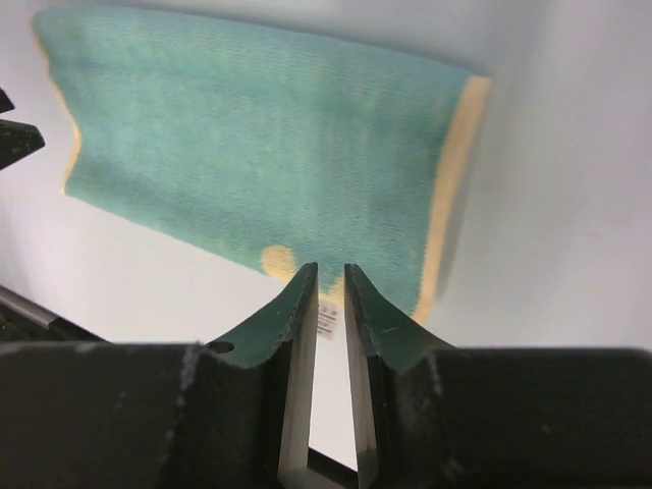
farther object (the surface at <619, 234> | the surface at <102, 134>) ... The surface at <102, 134>
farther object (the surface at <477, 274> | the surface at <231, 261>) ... The surface at <231, 261>
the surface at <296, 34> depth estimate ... 19 cm
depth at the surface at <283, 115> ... 20 cm
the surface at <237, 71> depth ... 20 cm
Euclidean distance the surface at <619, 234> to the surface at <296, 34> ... 17 cm
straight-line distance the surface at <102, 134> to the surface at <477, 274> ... 26 cm
